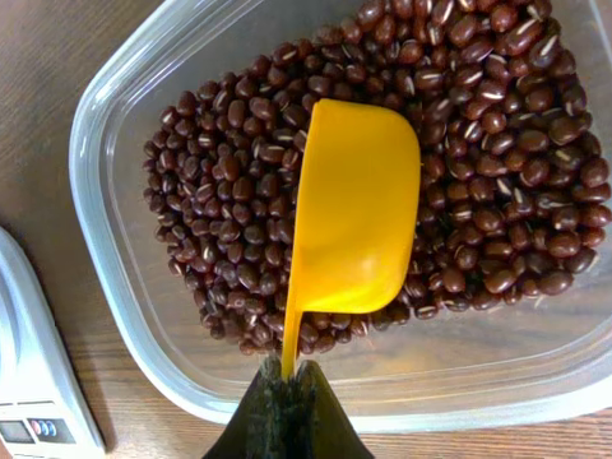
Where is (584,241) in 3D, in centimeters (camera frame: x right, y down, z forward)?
(6.8, 0.3, 10.2)

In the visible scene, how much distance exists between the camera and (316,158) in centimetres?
9.9

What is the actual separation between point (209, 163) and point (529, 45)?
0.319ft

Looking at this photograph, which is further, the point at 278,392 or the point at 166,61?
the point at 166,61

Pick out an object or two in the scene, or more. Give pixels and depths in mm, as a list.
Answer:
- red-brown beans [472,140]: 112 mm
- yellow scoop [356,209]: 100 mm

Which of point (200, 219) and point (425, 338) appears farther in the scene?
point (425, 338)

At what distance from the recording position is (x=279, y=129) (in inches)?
4.99

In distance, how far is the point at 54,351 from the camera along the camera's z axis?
0.302 m

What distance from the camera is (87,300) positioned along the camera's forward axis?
0.946ft

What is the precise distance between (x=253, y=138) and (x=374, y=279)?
61mm

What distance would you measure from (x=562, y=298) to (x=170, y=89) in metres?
0.149

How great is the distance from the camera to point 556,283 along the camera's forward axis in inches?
4.15

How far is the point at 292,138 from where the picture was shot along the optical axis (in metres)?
0.125

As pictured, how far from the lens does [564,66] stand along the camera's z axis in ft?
0.315

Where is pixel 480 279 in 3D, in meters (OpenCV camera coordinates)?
(0.049, 0.014, 0.118)

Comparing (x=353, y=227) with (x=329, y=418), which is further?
(x=353, y=227)

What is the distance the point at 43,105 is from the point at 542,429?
32.6 cm

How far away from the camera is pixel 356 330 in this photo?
12.6 cm
